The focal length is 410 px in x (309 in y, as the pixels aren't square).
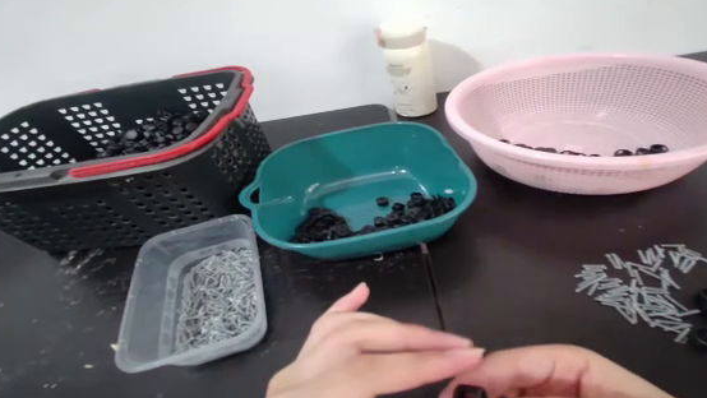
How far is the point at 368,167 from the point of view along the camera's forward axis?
491 millimetres

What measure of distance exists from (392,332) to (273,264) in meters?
0.281

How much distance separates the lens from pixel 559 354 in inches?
7.60

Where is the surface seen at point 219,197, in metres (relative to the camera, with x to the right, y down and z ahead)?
(-0.144, -0.004, 0.437)

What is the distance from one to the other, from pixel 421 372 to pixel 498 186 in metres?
0.369

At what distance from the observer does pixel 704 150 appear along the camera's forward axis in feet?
1.047

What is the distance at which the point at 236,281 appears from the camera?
0.422m

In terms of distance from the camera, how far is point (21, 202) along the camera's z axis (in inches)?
16.77

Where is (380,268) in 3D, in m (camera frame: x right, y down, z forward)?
(0.026, 0.091, 0.423)

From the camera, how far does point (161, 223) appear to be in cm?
46.7

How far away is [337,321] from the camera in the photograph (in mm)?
190

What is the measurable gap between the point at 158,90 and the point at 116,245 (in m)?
0.273

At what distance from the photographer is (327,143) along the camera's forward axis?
19.46 inches

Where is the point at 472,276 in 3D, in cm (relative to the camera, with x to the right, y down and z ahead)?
(14.1, 12.0, 49.9)

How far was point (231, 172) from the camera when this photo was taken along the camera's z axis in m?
0.442
